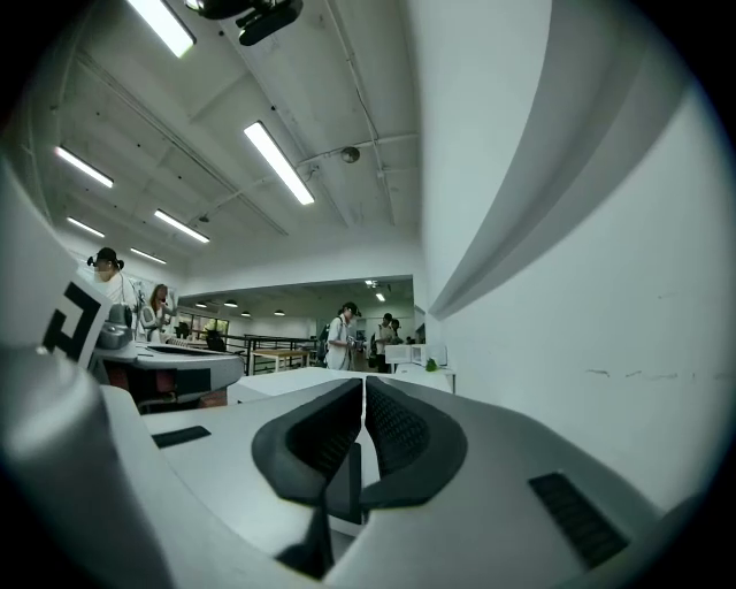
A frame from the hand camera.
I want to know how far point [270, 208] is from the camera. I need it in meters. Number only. 2.824
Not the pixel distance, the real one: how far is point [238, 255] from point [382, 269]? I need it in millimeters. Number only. 3727
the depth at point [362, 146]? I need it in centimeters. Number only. 151.6
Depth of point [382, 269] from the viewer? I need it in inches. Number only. 112.4
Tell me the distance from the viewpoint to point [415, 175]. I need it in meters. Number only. 1.921
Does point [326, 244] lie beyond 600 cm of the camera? No
